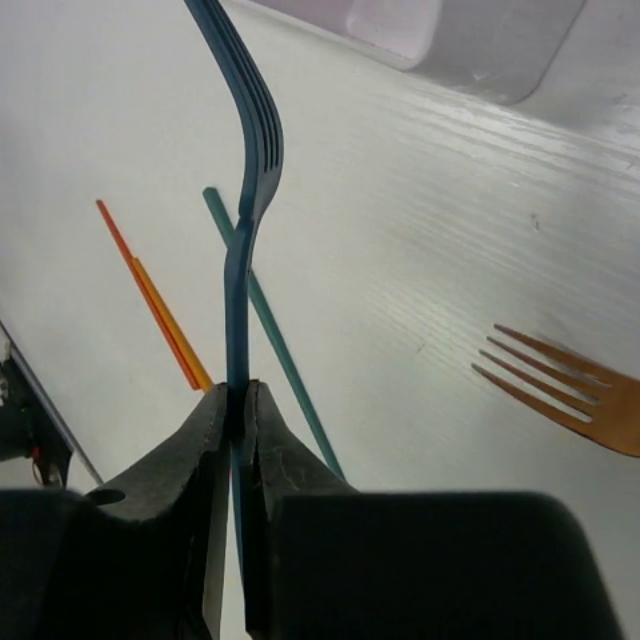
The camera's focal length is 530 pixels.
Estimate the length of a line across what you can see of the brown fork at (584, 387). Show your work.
Physical span ~ 2.4 cm
Opposite edges: (569, 428), (594, 363)
Span in the image = sqrt((594 - 569)**2 + (428 - 363)**2) = 70 px
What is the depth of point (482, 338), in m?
0.200
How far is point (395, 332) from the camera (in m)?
0.229
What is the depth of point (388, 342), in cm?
23.3
